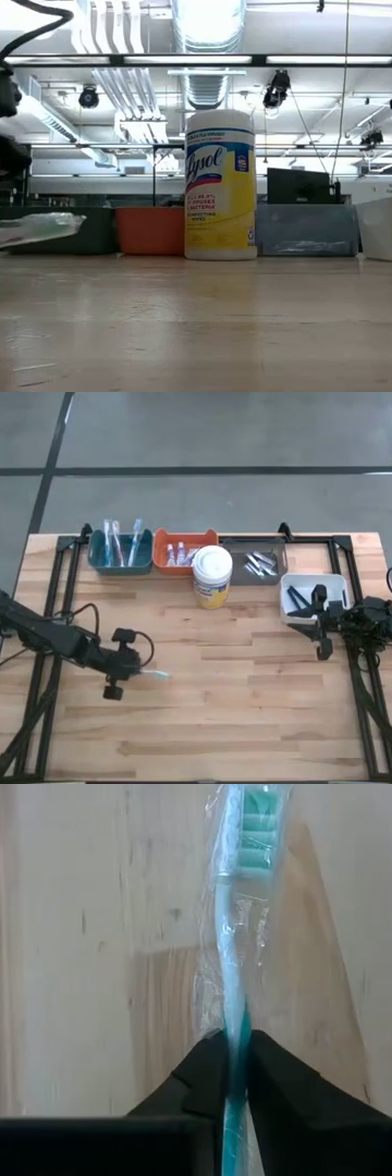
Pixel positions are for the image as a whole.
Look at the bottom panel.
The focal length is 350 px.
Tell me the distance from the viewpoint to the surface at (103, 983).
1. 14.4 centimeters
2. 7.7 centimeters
1
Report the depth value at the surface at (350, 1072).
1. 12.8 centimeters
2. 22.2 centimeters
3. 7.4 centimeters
1
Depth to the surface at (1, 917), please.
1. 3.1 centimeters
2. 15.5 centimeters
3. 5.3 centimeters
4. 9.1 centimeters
2
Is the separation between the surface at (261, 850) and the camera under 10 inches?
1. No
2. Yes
2
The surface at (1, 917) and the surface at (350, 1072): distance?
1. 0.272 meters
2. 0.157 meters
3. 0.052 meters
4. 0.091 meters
2
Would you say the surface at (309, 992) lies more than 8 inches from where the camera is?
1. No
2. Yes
1
